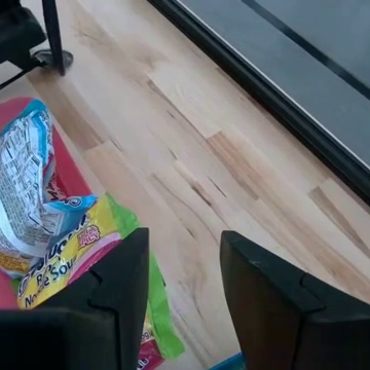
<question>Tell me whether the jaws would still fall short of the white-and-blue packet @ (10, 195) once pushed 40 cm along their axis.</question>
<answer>no</answer>
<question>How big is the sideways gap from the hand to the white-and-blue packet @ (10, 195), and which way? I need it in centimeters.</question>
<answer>left: 12.3 cm</answer>
